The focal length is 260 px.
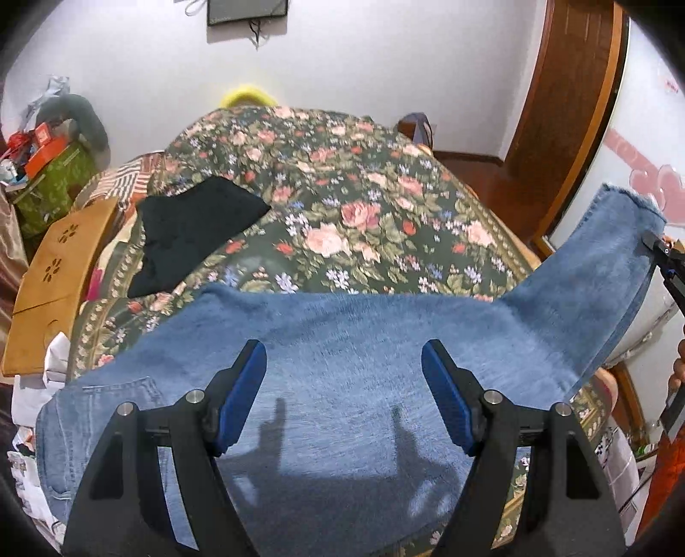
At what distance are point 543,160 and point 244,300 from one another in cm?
228.8

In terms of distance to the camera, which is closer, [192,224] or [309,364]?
[309,364]

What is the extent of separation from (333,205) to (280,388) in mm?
288

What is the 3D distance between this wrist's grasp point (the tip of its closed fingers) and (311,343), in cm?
8.4

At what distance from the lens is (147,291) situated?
30.5 cm

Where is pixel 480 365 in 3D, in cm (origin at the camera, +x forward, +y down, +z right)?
(21.8, 8.5, 13.1)

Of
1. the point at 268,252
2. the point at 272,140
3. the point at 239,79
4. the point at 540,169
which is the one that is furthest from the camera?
the point at 540,169

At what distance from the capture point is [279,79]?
1103 mm

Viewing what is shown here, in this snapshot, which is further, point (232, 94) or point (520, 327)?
point (232, 94)

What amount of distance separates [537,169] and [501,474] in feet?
7.694

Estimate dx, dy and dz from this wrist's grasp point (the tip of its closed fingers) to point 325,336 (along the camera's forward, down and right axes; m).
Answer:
(0.084, 0.015, -0.015)

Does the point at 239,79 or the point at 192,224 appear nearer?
the point at 192,224

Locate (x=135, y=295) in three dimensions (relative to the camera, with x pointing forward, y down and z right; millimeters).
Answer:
(294, 28, -302)

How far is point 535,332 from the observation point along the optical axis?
0.802 feet

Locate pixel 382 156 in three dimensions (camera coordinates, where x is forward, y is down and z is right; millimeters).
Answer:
(536, -266, 85)

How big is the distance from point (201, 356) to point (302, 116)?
68.8 cm

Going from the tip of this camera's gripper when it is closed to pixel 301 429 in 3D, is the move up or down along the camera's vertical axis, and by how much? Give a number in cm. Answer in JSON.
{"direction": "down", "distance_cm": 7.0}

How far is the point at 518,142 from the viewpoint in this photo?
5.480 feet

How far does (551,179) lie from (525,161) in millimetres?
308

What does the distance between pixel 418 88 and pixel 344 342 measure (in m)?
1.770

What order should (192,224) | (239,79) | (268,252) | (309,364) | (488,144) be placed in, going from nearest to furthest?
(309,364)
(268,252)
(192,224)
(239,79)
(488,144)

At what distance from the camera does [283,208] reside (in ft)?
1.173

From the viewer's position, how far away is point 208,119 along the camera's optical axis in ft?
1.870

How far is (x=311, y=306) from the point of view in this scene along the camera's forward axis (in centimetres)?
22.4

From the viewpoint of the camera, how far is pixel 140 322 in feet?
0.875

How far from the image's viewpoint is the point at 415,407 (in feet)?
0.595

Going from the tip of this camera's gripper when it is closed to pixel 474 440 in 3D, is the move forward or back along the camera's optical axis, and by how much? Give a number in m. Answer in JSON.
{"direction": "back", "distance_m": 0.074}
